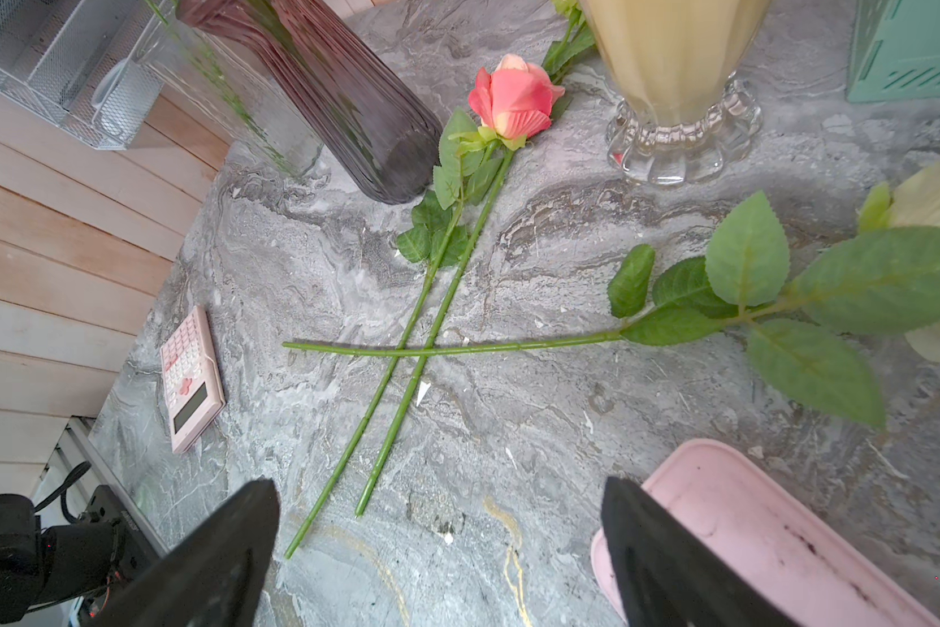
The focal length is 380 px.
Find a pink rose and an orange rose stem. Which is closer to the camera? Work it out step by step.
Pink rose: pixel (515, 95), depth ≈ 29.0 cm
Orange rose stem: pixel (499, 178), depth ≈ 33.6 cm
Depths: 29.0 < 33.6
Closer: pink rose
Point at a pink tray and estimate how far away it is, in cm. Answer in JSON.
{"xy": [775, 543], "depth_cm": 16.0}
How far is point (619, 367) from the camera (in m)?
0.24
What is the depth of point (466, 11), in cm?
47.1
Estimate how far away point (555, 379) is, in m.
0.26
